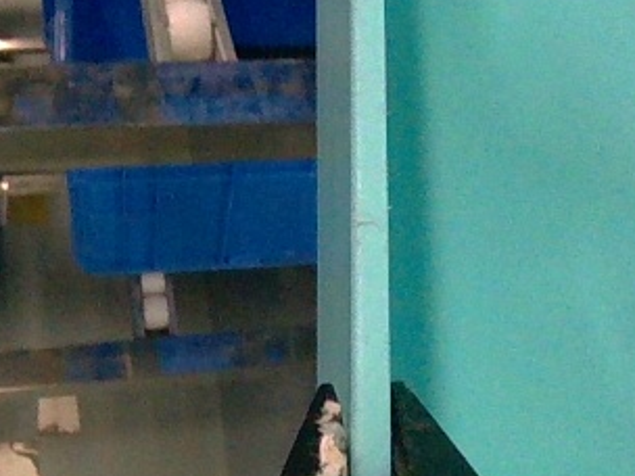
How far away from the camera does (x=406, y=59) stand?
0.204 m

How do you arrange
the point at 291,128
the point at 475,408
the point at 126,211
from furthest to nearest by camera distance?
the point at 126,211 → the point at 291,128 → the point at 475,408

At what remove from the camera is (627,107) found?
21.1cm

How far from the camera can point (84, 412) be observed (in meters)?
0.966

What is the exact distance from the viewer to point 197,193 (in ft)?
2.359

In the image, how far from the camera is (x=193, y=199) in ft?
2.365

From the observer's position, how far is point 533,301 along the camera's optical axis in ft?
0.633

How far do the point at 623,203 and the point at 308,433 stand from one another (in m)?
0.144

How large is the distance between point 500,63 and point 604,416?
0.086 m

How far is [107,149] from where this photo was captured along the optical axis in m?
0.378

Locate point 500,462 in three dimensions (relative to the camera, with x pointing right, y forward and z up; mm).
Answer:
(39, 182, -48)

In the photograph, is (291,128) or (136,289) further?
(136,289)

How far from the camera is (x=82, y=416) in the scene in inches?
37.79

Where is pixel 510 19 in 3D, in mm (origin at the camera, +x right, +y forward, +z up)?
(48, 211, 54)

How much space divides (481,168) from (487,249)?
0.78 inches

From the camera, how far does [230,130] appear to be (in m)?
0.384

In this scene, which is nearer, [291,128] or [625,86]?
[625,86]

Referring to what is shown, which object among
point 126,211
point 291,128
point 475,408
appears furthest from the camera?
point 126,211

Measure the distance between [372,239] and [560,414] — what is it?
11.5 centimetres

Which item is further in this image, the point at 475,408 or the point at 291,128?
the point at 291,128

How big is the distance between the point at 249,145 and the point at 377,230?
30.7 centimetres

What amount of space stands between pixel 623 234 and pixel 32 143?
0.854 feet

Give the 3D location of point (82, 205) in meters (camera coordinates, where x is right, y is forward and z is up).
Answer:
(-0.197, 0.703, 0.027)
